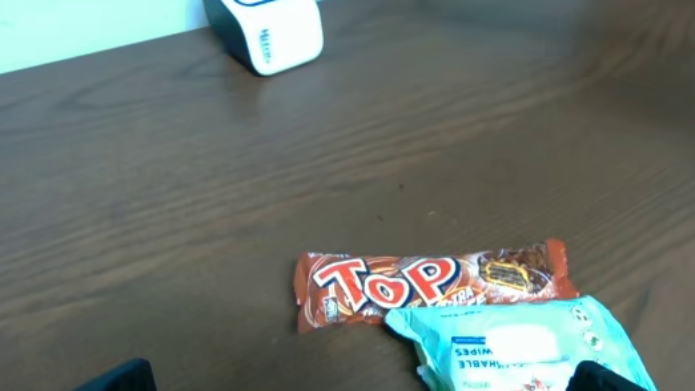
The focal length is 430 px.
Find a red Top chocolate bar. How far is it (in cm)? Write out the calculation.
Location: (348, 286)
Endpoints: (295, 293), (566, 260)
Span in the image = √((566 − 295)² + (293 − 260)²) = 273 px
Physical span ≈ 17.0 cm
Distance from the camera = focal length × physical span / span in the image = 430 × 17.0 / 273 = 26.8 cm
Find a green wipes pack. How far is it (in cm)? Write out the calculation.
Location: (502, 351)
Endpoints: (422, 377), (631, 345)
Span in the image = √((631 − 422)² + (377 − 345)²) = 211 px
Physical span ≈ 10.8 cm
Distance from the camera = focal length × physical span / span in the image = 430 × 10.8 / 211 = 22.0 cm
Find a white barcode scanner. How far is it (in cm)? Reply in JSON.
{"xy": [265, 23], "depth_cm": 41.2}
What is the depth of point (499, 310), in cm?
22.6
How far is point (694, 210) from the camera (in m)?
0.329
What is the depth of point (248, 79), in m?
0.442
